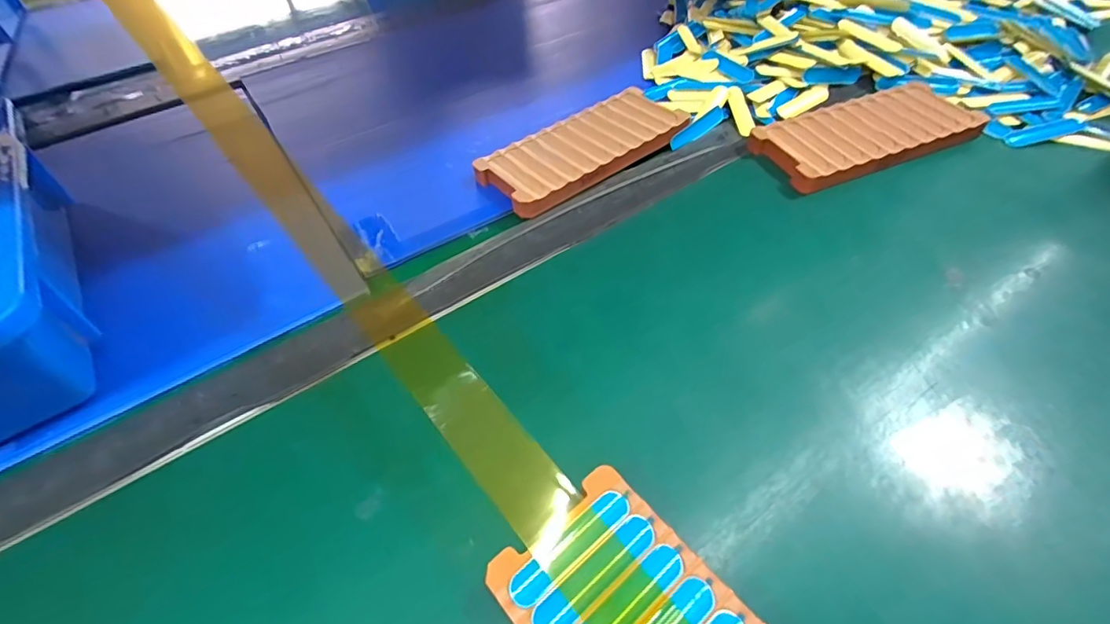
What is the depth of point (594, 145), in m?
0.409
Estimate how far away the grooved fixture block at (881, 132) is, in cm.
41.3
